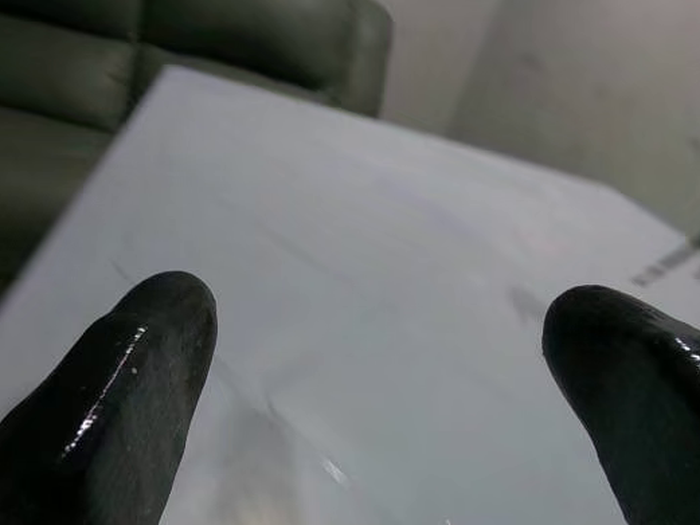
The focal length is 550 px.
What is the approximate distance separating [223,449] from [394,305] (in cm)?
15.7

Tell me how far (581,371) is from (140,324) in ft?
0.230

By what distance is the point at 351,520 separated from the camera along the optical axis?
178 millimetres

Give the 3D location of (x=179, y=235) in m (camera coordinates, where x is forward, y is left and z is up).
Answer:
(0.317, 0.099, 0.016)

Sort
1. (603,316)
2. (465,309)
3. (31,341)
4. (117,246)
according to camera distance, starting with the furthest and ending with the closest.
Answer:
(465,309), (117,246), (31,341), (603,316)

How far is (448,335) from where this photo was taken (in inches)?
12.24

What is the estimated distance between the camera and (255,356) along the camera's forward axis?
238 mm

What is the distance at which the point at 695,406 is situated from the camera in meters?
0.066

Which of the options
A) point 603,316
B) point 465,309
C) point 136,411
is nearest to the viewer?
point 136,411

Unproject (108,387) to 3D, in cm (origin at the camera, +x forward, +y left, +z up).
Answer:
(6.4, 2.8, -1.5)

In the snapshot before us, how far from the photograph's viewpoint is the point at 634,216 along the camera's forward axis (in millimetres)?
784

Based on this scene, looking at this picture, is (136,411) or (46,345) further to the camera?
(46,345)

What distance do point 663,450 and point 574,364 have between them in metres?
0.024

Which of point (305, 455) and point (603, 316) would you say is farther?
point (305, 455)

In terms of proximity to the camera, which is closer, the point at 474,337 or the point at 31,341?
the point at 31,341

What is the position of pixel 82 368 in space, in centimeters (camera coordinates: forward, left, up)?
(6.6, 3.3, -1.3)

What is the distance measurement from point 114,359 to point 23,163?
1082 mm

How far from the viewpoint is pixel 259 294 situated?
0.286m

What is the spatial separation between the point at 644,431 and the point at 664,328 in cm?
1.5

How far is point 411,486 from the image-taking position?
20.0cm

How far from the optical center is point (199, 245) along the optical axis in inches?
12.36

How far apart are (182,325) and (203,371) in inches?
0.68

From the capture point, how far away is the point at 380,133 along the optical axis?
2.522 ft
